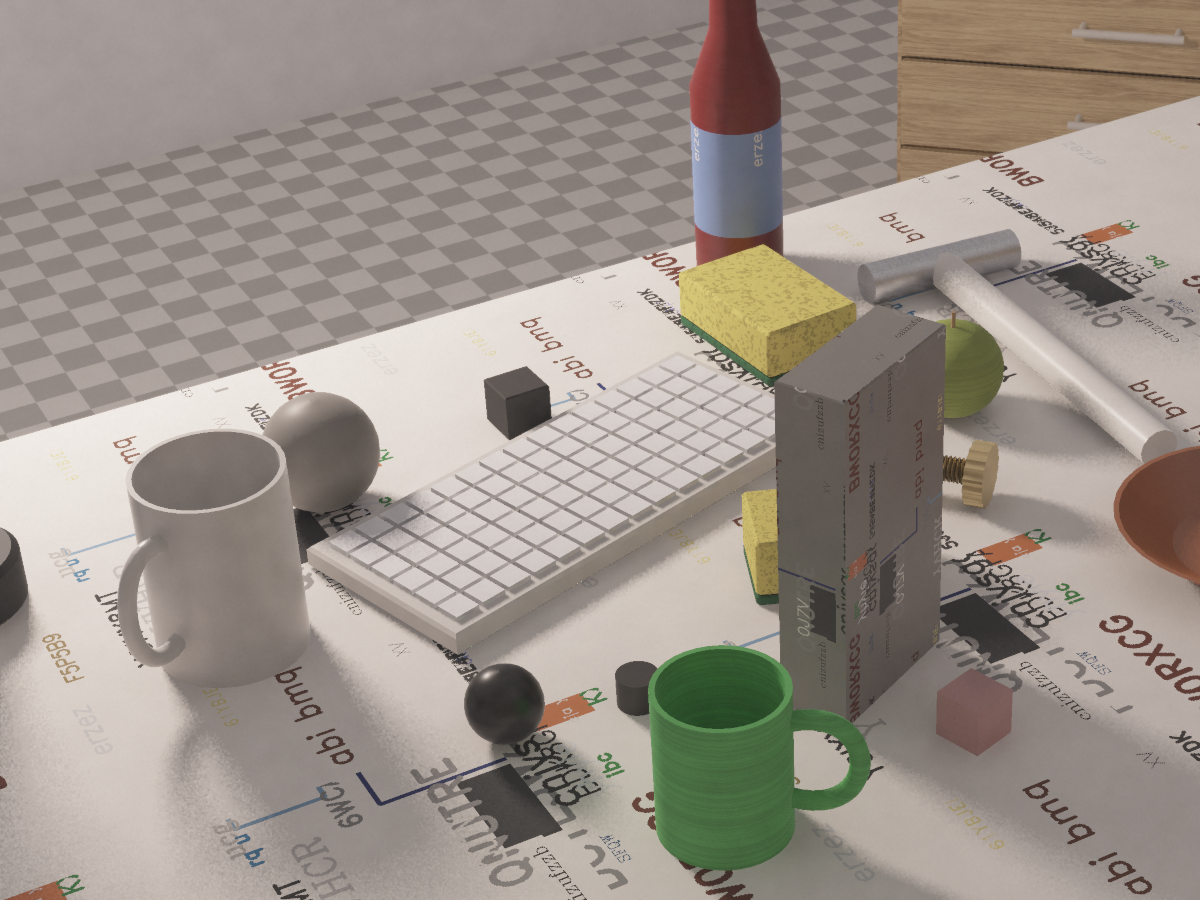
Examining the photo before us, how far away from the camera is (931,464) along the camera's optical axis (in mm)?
1235

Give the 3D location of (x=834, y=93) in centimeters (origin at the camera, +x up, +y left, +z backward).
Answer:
(56.7, -37.3, -389.0)

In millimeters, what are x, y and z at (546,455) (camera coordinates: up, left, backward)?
(-3, 32, -1456)

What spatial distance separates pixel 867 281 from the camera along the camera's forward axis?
1623 mm

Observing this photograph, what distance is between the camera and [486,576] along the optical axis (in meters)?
1.354

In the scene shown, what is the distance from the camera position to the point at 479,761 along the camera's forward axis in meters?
1.240

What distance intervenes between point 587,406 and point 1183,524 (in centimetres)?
36.5

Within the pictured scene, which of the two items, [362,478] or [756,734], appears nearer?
[756,734]

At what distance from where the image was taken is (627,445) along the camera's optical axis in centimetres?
146.0

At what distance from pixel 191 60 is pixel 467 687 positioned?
8.868 feet

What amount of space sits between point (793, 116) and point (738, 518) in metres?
2.480

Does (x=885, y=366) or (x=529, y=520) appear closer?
(x=885, y=366)

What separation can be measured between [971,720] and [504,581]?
27.8 centimetres

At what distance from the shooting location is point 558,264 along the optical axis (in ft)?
11.277

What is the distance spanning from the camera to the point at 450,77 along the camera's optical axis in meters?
4.006

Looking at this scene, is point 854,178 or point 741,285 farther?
point 854,178

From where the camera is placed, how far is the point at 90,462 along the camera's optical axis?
1511 millimetres
